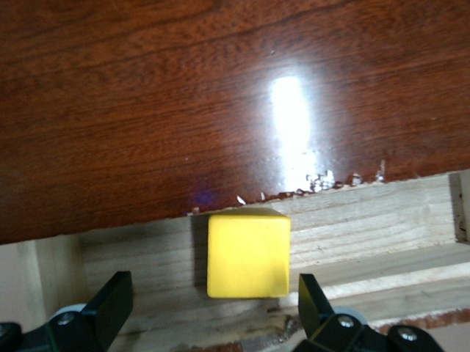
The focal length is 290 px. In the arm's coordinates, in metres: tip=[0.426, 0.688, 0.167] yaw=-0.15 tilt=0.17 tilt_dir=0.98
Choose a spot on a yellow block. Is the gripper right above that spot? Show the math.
Yellow block: at (249, 254)
Going straight down, the gripper lands at: (218, 277)
Offset right in the picture ≈ 0.018 m
Offset up in the picture ≈ 0.013 m
Picture right, in the arm's axes = (cos(yaw), sin(yaw)) = (cos(-0.15), sin(-0.15)) = (0.989, -0.149)
Picture up, in the arm's axes = (-sin(yaw), cos(yaw)) = (0.149, 0.989)
Move = offset right * picture right + offset up * picture up = 0.018 * (0.989, -0.149) + 0.013 * (0.149, 0.989) = (0.020, 0.010) m
New position = tip + move = (0.426, 0.688) + (0.020, 0.010) = (0.446, 0.698) m
Length of the move = sqrt(0.020^2 + 0.010^2) = 0.022 m
Lined up (within 0.02 m)? 0.022 >= 0.02, so no
